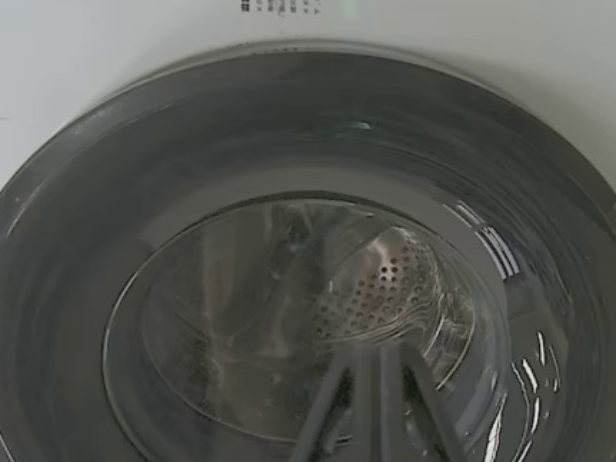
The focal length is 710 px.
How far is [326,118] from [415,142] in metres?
0.050

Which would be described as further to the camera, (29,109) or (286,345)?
(286,345)

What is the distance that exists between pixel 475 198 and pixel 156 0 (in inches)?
8.21

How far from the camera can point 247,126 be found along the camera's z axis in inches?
14.59

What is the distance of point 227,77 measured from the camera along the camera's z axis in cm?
36.2

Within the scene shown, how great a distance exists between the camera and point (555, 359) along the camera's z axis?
18.27 inches

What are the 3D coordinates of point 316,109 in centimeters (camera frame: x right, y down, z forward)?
(0.5, -6.2, 36.8)

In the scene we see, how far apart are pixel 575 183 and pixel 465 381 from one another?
0.209m

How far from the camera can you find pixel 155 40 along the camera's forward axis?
40.1 centimetres

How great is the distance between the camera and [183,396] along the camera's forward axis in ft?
1.790

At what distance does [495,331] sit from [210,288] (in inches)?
8.04

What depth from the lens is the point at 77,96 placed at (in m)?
0.415

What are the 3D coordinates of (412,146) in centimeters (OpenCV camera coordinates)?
(5.7, -4.5, 38.2)

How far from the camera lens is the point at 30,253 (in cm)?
41.2

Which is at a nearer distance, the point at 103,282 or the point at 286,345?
the point at 103,282

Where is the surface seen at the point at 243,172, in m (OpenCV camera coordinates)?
(-0.035, -0.032, 0.395)

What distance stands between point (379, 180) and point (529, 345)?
6.57 inches

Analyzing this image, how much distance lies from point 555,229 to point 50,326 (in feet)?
1.029

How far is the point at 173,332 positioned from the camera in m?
0.513

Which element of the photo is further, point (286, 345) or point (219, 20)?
point (286, 345)

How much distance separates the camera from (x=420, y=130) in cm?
37.3
